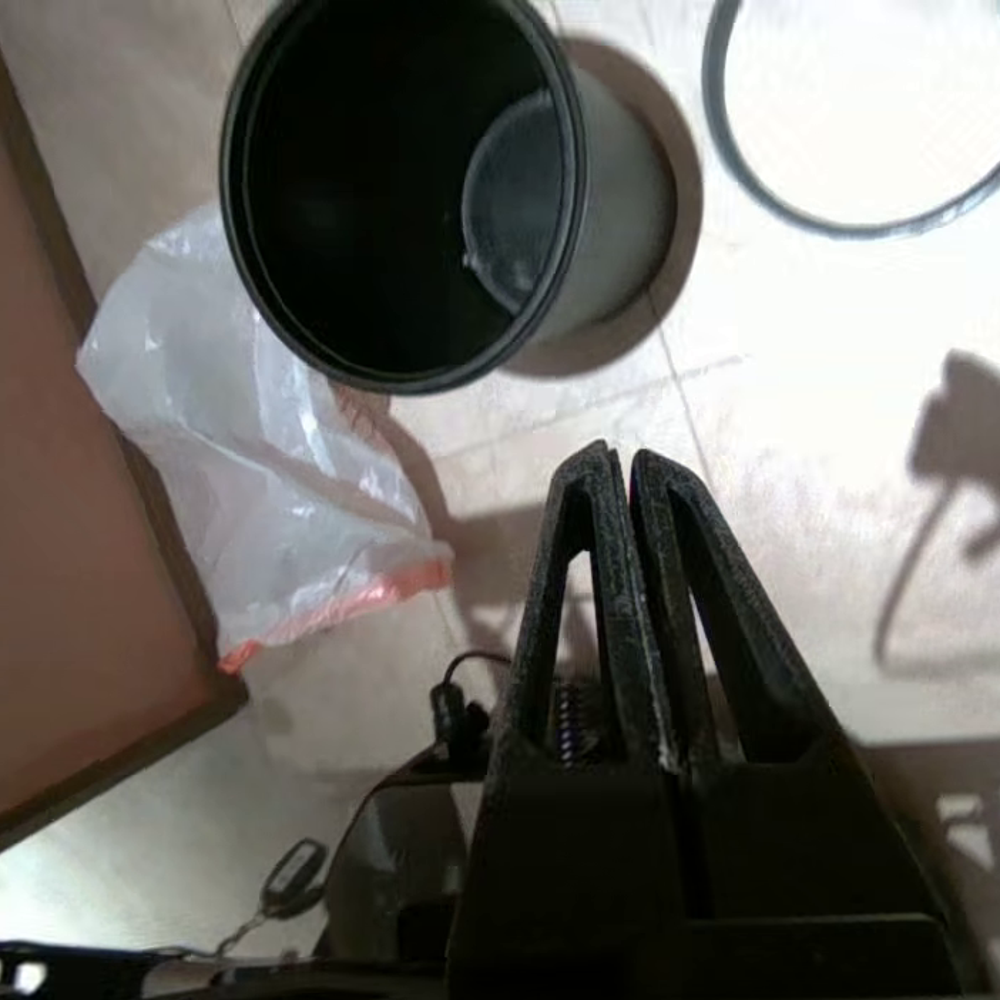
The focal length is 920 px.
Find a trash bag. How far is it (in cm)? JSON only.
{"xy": [292, 496], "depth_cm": 75.6}
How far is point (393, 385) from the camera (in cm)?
57.1
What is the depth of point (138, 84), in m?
0.933
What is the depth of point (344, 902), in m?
0.719
